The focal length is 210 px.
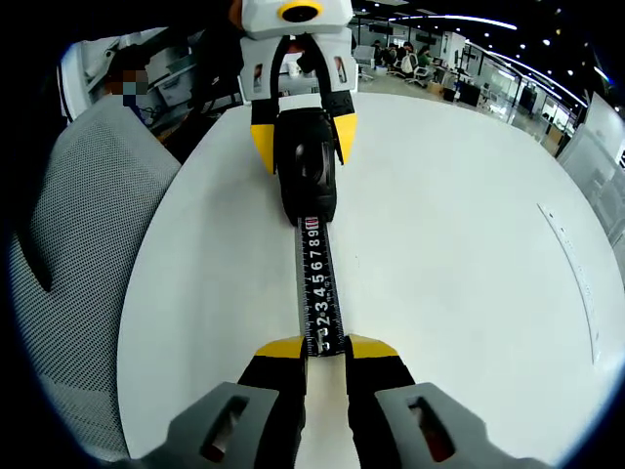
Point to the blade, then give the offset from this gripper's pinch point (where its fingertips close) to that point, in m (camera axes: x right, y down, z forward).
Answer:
[319,287], offset (-0.004, -0.031, 0.006)

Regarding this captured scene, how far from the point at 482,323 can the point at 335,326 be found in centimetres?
12.4

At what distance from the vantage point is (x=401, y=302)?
138 millimetres

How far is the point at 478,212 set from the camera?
18.7 cm

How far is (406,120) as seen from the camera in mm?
328

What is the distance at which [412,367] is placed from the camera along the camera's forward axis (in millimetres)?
110

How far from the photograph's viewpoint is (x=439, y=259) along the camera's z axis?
0.513 feet

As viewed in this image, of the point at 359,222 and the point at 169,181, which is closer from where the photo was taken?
the point at 359,222

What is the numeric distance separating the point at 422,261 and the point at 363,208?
0.07 metres

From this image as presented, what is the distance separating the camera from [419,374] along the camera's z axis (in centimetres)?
10.6

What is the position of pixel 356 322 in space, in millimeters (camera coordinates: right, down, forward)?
(25, 57, 132)

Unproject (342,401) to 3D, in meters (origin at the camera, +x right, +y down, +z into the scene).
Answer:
(0.014, 0.102, 0.101)

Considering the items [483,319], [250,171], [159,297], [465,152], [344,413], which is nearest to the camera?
[344,413]

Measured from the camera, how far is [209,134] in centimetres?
33.6

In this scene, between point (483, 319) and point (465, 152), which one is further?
point (465, 152)

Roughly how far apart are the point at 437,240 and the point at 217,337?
0.20m

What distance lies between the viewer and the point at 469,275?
145 millimetres

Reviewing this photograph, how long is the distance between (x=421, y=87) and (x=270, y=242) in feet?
16.88

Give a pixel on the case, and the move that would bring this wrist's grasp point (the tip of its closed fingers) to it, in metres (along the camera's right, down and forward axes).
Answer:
[305, 166], offset (-0.015, -0.113, 0.015)
